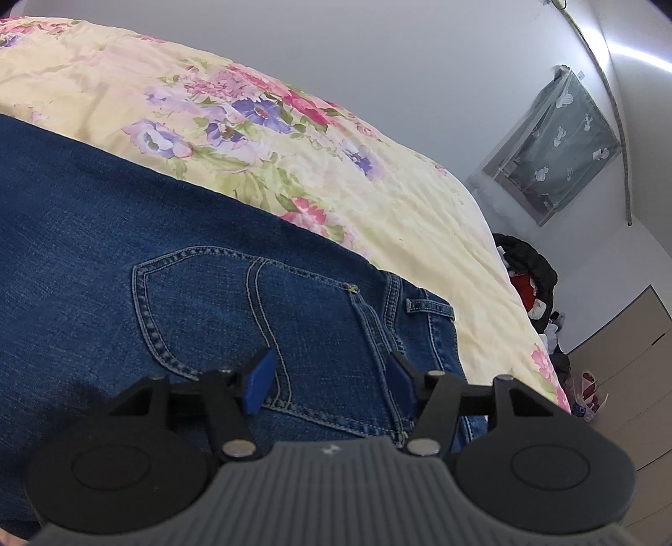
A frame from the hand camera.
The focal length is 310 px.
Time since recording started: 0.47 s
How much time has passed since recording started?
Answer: 0.47 s
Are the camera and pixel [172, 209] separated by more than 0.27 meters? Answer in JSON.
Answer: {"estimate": false}
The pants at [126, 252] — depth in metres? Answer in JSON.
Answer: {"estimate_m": 0.171}
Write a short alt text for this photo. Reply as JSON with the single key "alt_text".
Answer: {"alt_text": "A black gripper in front of blue denim on a cream floral bedspread, with a white wall behind."}
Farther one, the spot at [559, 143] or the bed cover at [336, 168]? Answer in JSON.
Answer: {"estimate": "spot at [559, 143]"}
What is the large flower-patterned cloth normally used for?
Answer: It is normally used to cover a bed.
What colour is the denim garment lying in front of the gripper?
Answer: Dark blue
